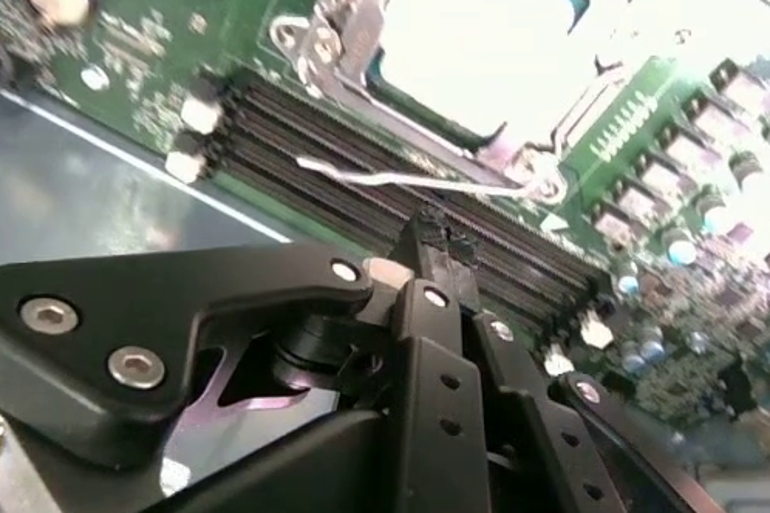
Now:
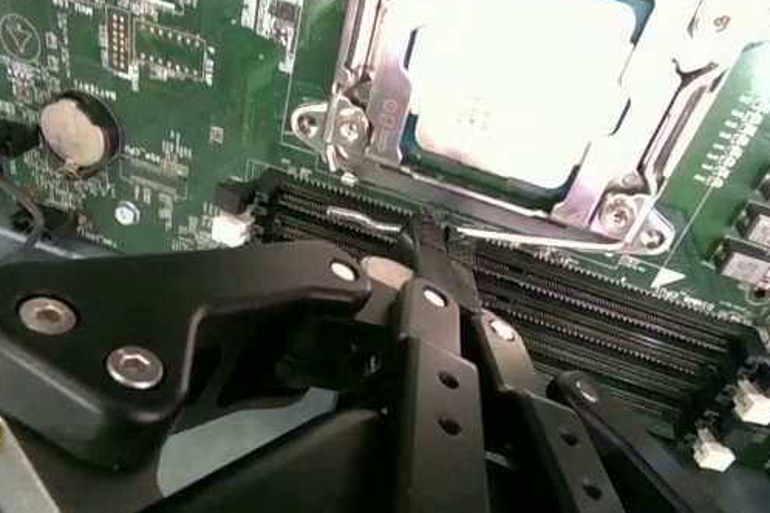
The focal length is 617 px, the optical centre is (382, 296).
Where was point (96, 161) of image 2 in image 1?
[73, 22]
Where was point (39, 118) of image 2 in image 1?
out of view
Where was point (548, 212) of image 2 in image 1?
[473, 153]
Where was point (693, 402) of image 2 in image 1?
[553, 323]
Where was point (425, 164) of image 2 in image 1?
[383, 93]
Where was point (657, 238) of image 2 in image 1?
[553, 190]
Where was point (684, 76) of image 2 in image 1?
[600, 69]
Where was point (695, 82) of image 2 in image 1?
[606, 75]
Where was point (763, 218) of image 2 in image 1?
[631, 190]
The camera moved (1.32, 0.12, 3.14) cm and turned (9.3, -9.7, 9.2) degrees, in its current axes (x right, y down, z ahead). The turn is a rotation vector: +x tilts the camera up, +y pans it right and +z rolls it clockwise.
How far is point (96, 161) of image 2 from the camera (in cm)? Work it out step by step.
In image 1: (73, 22)
Lens distortion: small
Corrected for the turn = (73, 22) rotated by (-9.3, 9.7, -9.2) degrees = (179, 187)
Disparity in x = 179 - 96 = 83 px
Pixels from centre = 179 - 382 = -203 px
Depth = (focal length * move right - pixels from centre * move ahead) / disparity = (617 * 1.32 - (-203) * 3.14) / 83 = (814.44 - (-637.42)) / 83 = 1451.86 / 83 = 17.5 cm
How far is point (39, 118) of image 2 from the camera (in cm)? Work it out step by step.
In image 1: out of view, so can't triangulate
Estimated depth ≈ 18.0 cm
